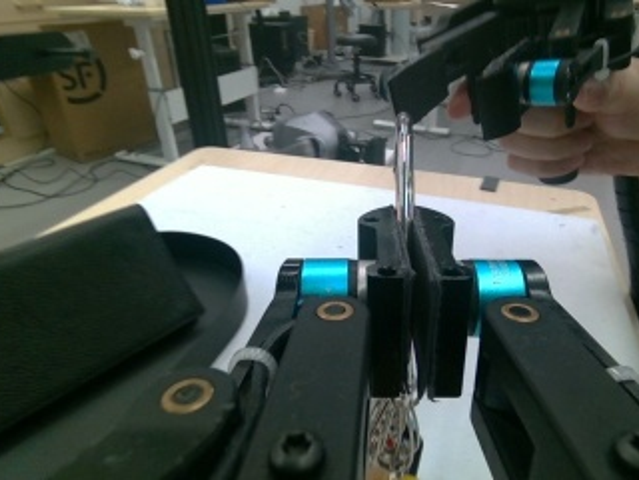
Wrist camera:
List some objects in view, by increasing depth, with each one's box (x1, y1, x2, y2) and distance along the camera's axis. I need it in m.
- white desk: [48, 2, 272, 162], 1.971 m
- cardboard box: [32, 22, 156, 162], 2.156 m
- black office chair: [333, 34, 377, 102], 3.357 m

